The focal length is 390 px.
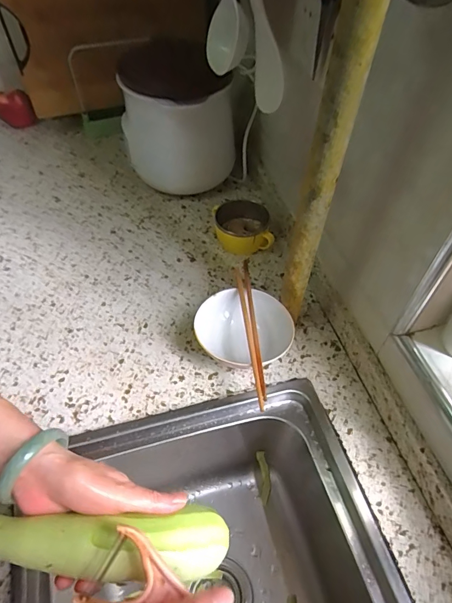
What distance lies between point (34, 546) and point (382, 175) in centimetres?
57.0

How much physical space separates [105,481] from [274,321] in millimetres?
334

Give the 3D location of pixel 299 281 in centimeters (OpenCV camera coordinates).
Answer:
(9.7, -2.1, 51.4)

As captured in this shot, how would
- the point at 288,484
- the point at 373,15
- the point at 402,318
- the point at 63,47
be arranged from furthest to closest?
the point at 63,47
the point at 288,484
the point at 402,318
the point at 373,15

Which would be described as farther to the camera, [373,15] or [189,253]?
[189,253]

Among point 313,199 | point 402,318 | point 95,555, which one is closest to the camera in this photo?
point 95,555

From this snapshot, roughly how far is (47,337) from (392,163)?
541 millimetres

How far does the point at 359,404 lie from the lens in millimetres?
522

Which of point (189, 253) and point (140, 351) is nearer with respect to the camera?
point (140, 351)

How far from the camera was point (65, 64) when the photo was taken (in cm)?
85.4

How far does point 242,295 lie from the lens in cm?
56.1

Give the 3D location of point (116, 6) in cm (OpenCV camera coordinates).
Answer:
(-20.2, -53.7, 80.9)

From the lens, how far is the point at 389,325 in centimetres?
50.0

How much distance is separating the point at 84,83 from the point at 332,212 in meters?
0.597

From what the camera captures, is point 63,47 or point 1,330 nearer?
point 1,330

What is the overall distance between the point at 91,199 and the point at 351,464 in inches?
26.69

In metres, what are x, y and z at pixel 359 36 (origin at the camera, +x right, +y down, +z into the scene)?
(0.098, -0.188, 0.309)

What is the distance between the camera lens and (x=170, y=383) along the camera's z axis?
0.541 m

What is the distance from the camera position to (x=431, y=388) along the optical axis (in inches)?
17.14

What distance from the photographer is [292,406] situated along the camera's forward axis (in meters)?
0.526

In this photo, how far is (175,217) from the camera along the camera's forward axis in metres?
0.781

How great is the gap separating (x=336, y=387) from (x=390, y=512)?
17.3 cm

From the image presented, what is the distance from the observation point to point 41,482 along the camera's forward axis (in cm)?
28.8
